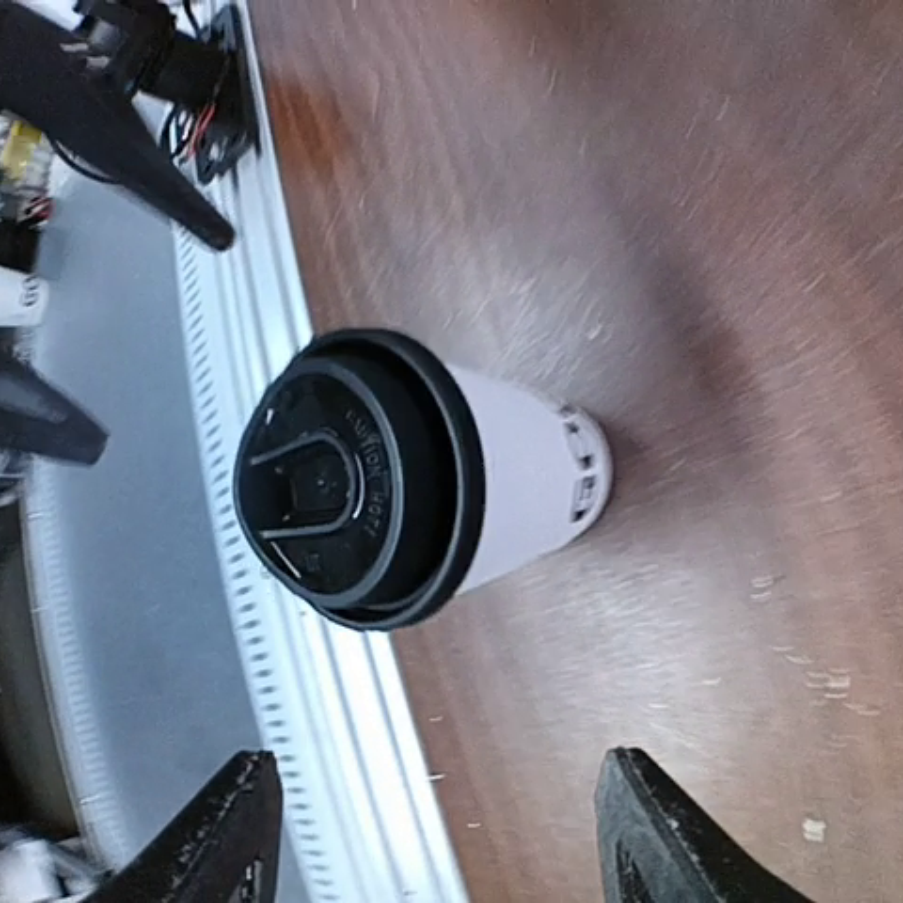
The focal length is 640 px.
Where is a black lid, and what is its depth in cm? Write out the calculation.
Position in the image: (362, 465)
Edges: (359, 332), (359, 627)
Apparent size = 627 - 332 = 295 px
Real size: about 8.2 cm
Distance = focal length * real size / apparent size = 640 * 8.2 / 295 = 17.8 cm
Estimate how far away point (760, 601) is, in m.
0.21
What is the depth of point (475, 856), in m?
0.28
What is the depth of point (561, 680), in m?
0.26
